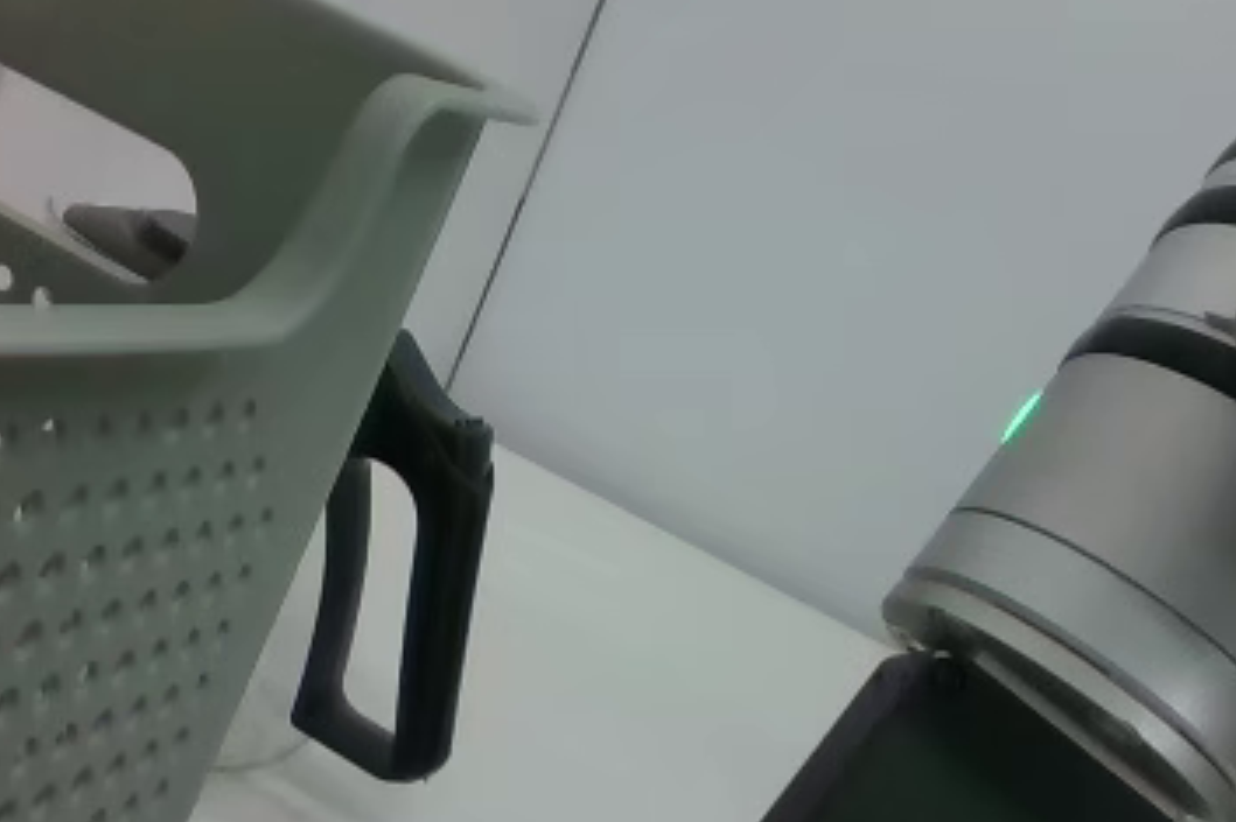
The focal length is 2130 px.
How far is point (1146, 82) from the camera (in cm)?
88.8
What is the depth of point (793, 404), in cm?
95.8
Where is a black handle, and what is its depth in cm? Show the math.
Position in the image: (414, 435)
Edge pixels: (367, 770), (430, 373)
Size in pixels = √((430 − 367)² + (770 − 373)²) = 402 px
True size ≈ 10.1 cm
Depth = focal length × true size ÷ size in pixels = 2130 × 10.1 ÷ 402 = 53.5 cm
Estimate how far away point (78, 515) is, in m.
0.283
